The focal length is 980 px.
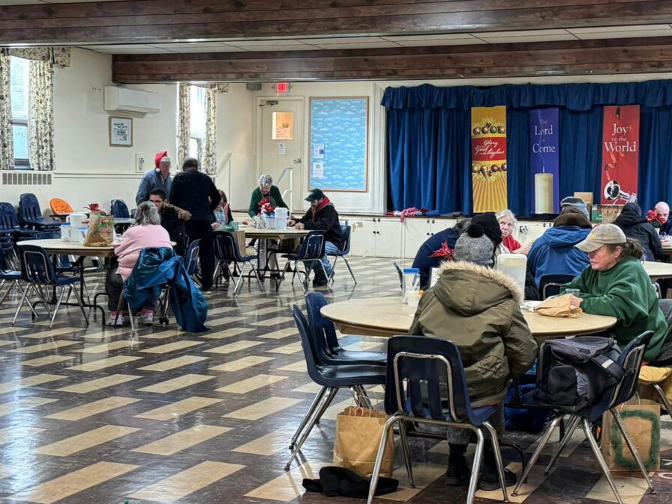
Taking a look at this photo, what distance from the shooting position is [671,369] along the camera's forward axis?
4751mm

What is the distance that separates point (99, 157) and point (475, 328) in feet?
36.1

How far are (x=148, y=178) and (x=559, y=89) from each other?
281 inches

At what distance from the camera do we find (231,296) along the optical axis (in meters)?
10.6

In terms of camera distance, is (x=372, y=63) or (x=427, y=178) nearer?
(x=372, y=63)

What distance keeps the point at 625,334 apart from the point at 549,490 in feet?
2.95

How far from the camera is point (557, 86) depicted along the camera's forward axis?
50.0 feet

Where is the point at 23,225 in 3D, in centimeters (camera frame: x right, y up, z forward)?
(-388, 33, 1226)

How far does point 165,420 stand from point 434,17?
4909 millimetres

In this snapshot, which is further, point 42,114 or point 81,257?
point 42,114

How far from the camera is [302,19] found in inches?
356

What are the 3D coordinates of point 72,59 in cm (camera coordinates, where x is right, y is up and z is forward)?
(-355, 259, 1330)

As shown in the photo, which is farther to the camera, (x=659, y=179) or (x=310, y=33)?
(x=659, y=179)

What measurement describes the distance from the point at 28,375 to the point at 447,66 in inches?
308

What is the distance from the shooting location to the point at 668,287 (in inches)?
375

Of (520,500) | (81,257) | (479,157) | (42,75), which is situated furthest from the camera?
(479,157)

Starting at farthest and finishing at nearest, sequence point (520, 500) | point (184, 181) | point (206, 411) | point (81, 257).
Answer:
point (184, 181) → point (81, 257) → point (206, 411) → point (520, 500)

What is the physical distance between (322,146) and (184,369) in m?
10.8

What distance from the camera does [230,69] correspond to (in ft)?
45.0

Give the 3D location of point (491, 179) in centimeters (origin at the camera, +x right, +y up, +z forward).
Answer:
(250, 117, 1582)

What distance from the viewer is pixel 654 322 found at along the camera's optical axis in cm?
458

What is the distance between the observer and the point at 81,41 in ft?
32.5

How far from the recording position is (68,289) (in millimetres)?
10965
